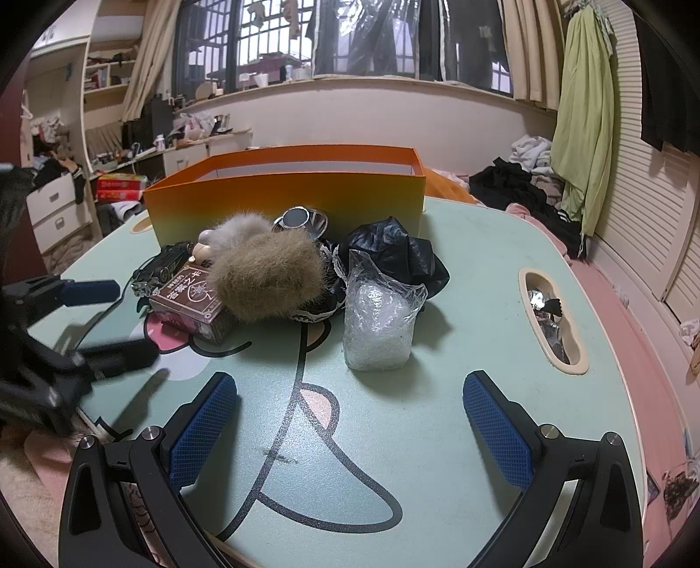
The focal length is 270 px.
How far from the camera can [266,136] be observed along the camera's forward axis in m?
1.41

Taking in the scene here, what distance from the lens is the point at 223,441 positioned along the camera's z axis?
0.10 m

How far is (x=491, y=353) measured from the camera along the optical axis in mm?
132

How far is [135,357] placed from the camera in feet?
0.33

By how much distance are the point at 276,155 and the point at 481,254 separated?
23.7cm

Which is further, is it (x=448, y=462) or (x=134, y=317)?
(x=134, y=317)

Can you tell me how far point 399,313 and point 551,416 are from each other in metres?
0.10

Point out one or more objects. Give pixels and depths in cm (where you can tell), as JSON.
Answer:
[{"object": "crumpled black bag", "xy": [393, 252], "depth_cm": 13.0}, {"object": "shiny metal dish", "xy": [299, 218], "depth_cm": 15.4}, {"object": "clear plastic bag", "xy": [377, 323]}]

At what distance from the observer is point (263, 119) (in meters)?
1.34

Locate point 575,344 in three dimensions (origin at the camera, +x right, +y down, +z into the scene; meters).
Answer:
(0.150, 0.031, 0.130)

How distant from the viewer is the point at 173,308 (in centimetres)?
13.3

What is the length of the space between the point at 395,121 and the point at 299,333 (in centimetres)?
147.5

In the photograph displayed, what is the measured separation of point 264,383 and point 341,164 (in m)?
0.23

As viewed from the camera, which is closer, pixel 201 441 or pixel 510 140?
pixel 201 441

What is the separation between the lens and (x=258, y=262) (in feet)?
0.40

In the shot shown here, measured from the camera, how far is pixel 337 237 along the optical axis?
184mm

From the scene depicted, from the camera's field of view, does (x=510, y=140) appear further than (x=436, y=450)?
Yes

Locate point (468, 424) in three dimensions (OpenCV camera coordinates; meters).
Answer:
(0.052, 0.056, 0.101)
